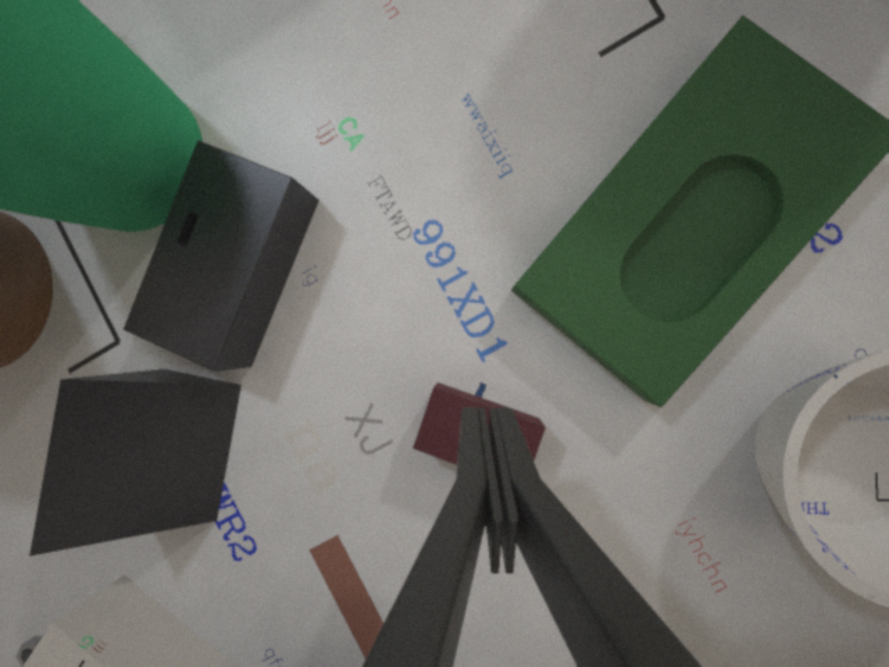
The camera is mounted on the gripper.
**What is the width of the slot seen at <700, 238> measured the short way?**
3.1 centimetres

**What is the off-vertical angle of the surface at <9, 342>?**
2 degrees

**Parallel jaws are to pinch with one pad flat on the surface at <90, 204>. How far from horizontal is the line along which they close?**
5 degrees

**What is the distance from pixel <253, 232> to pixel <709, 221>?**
15.2 centimetres

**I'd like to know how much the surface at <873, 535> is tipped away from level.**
66 degrees

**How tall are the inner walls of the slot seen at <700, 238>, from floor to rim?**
0.5 centimetres

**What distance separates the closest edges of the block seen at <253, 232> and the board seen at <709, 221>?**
8.1 centimetres

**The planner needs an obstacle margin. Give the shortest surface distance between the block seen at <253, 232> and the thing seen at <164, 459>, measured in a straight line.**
0.8 centimetres

